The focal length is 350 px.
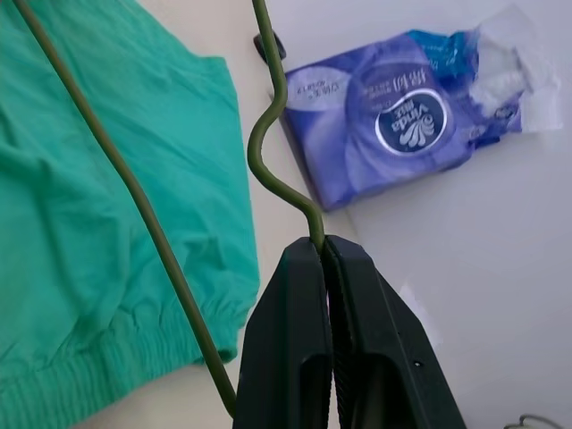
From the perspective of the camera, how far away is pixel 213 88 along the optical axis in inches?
15.34

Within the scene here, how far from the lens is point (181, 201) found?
0.258 m

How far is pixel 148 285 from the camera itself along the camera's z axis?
187 mm

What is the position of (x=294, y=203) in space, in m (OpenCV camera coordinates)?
(0.004, -0.003, 0.102)

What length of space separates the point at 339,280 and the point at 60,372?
0.406ft

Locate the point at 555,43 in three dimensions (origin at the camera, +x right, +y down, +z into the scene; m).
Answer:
(0.463, -0.289, 0.592)

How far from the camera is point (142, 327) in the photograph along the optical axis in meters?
0.174

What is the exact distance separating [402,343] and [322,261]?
3.3cm

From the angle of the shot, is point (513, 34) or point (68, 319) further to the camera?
point (513, 34)

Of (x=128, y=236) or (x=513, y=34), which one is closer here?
(x=128, y=236)

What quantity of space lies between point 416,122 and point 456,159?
3.46 inches

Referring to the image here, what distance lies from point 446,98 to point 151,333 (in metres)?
0.599

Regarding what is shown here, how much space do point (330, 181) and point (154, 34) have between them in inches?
12.55

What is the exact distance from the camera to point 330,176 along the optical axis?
55.1cm

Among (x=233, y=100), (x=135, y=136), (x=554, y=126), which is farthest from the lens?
(x=554, y=126)

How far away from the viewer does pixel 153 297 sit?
7.31 inches

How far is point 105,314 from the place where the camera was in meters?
0.157

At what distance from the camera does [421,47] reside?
1.966 feet

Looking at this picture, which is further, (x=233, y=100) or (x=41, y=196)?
(x=233, y=100)

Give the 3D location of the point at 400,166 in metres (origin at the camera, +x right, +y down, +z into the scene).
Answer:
(0.189, -0.075, 0.559)

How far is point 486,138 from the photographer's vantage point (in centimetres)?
61.1

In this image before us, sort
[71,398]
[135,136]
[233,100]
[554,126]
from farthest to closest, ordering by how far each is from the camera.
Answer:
[554,126]
[233,100]
[135,136]
[71,398]
